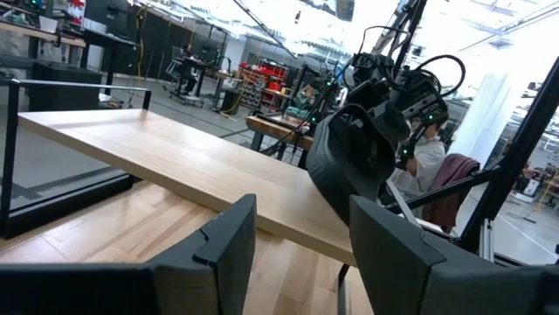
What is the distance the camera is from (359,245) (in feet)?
0.304

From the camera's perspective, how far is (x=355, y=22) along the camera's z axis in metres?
4.477

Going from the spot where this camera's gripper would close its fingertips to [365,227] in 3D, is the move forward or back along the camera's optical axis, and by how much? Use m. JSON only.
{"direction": "back", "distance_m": 0.022}

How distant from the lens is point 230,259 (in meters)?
0.070

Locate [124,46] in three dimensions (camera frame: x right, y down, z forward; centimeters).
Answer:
(-196.0, -141.1, 350.4)

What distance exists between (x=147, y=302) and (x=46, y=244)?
0.398 meters

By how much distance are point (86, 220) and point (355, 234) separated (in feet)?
1.384

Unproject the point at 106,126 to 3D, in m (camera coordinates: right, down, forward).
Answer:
(-0.217, -0.041, 0.348)

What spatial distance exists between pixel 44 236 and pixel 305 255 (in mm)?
365

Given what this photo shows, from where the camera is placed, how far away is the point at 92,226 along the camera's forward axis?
1.255 feet

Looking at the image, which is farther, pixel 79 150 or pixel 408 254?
pixel 79 150

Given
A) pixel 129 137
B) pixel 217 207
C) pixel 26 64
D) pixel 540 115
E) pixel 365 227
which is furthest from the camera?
pixel 26 64

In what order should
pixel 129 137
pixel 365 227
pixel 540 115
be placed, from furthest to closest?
1. pixel 540 115
2. pixel 129 137
3. pixel 365 227

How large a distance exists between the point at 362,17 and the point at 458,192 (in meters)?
4.492

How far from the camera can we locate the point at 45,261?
0.307 metres

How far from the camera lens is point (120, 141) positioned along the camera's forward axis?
0.316 m

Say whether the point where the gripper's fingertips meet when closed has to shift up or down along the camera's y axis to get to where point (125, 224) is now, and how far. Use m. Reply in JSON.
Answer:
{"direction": "down", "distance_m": 0.075}

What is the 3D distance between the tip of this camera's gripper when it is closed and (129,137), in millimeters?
296

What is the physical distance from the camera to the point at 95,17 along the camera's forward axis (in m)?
3.374

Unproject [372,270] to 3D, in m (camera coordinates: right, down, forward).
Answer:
(0.027, 0.033, 0.084)

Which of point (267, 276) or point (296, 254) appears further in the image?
point (296, 254)

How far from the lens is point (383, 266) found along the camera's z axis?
0.078 m

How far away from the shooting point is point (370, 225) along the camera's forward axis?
0.277 ft

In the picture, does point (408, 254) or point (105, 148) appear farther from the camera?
point (105, 148)

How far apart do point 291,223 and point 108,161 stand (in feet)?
0.637

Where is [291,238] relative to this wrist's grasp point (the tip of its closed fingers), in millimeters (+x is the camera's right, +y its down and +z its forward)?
(-1, 49, 134)

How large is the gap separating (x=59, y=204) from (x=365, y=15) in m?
4.953
